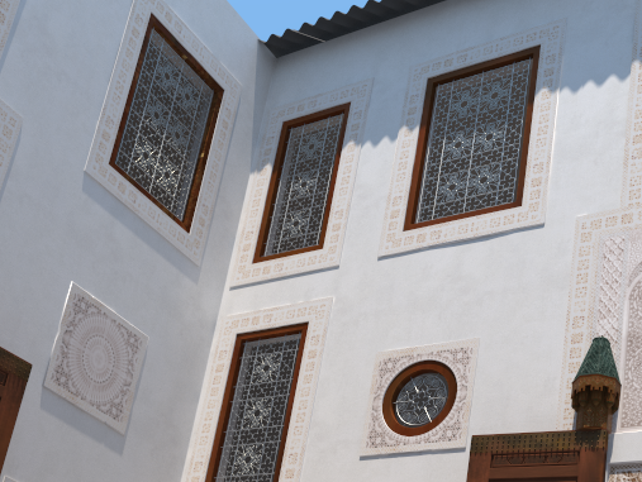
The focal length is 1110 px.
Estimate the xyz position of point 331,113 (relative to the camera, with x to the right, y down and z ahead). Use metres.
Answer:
(0.06, -0.71, 6.56)

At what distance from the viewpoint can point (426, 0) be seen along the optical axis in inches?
264

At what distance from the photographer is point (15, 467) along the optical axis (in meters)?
4.76

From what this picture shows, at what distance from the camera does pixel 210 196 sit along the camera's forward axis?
6.30 metres

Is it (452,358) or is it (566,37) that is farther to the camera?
(566,37)

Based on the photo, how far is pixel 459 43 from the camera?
6261mm

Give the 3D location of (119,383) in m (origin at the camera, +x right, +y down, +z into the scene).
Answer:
(-0.99, 0.69, 5.40)

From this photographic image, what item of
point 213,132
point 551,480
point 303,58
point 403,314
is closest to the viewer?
point 551,480

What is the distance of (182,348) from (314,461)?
1.06m

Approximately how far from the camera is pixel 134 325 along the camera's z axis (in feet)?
18.3

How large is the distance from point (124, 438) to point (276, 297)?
3.80ft

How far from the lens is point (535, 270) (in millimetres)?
5137

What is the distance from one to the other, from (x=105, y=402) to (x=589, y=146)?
2.58 m

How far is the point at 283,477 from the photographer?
5268 millimetres

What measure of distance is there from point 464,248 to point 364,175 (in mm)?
900

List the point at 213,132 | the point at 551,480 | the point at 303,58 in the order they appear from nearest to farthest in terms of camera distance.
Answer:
the point at 551,480 → the point at 213,132 → the point at 303,58

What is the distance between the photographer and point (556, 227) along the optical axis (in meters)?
5.21

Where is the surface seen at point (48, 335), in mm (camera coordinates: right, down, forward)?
(-1249, 431, 5093)

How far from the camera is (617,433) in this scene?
174 inches

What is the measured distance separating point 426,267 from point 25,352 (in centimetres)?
195

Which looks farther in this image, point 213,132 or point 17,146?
point 213,132

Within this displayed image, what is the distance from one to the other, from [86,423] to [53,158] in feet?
4.09

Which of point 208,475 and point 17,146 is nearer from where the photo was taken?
point 17,146
